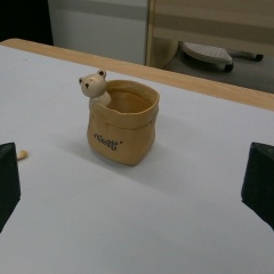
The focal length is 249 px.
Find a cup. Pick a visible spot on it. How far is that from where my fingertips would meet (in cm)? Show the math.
Where the fingertips would meet: at (127, 150), depth ≈ 11.2 cm
Cup: at (123, 123), depth ≈ 25.6 cm
Ahead = object depth − fingertip depth = 25.6 − 11.2 = 14.4 cm
Right of the fingertips ≈ 0.8 cm
Down from the fingertips ≈ -2.0 cm
Distance = √(ahead² + right² + down²) = √(14.4² + 0.8² + (-2.0)²) = 14.6 cm
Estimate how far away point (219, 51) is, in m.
1.79
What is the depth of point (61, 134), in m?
0.35
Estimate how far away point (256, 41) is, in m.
1.23
